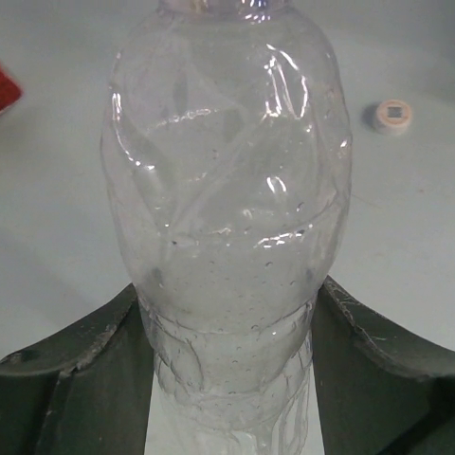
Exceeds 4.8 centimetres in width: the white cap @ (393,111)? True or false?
False

